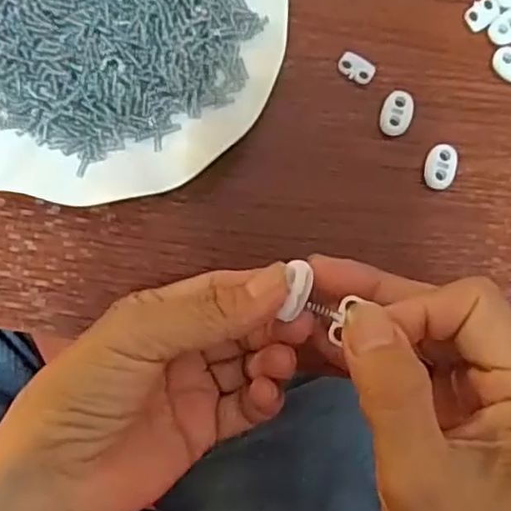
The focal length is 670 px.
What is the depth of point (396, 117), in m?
0.339
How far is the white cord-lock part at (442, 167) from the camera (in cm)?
34.1
